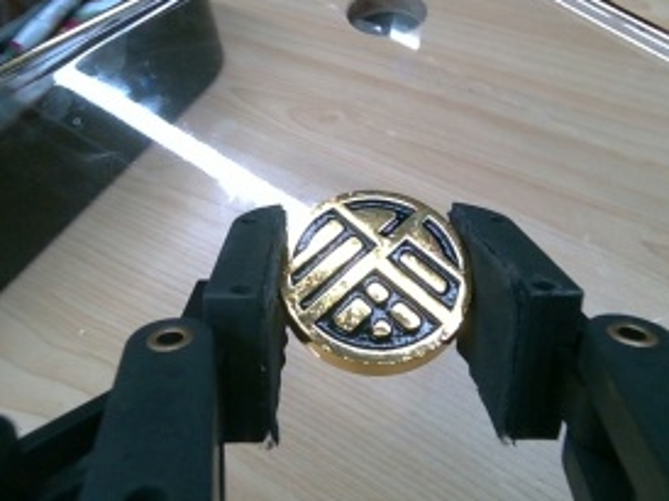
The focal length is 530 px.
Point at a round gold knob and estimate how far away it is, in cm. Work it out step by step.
Pixel: (374, 274)
Opposite edges: (374, 191), (374, 372)
Span in the image = 372 - 191 = 181 px
Actual span ≈ 3.1 cm
Distance = focal length × actual span / span in the image = 530 × 3.1 / 181 = 9.1 cm
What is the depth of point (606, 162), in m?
0.25
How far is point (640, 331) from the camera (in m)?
0.07
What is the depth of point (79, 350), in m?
0.22
